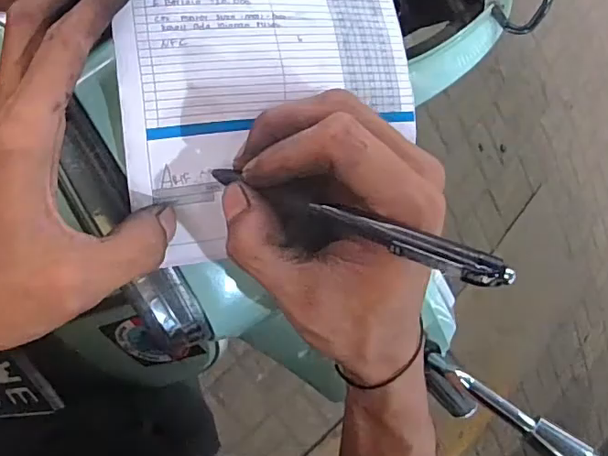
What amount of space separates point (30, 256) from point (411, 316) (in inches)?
6.53

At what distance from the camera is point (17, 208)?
7.40 inches

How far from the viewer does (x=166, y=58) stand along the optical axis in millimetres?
236

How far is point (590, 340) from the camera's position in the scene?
7.981 feet

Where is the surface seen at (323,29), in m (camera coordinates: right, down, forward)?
(0.013, -0.096, 0.268)

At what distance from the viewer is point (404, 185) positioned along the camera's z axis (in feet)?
0.700

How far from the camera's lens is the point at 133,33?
23.0 centimetres

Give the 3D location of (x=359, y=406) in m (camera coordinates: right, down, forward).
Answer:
(0.034, 0.095, 0.295)

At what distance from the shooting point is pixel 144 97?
0.762 ft

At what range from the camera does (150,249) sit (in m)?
0.216

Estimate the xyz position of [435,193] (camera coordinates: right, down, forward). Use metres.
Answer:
(0.053, -0.013, 0.222)

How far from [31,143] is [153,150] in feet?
0.205

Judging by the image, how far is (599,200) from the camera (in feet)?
7.771

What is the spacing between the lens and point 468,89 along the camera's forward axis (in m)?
1.879
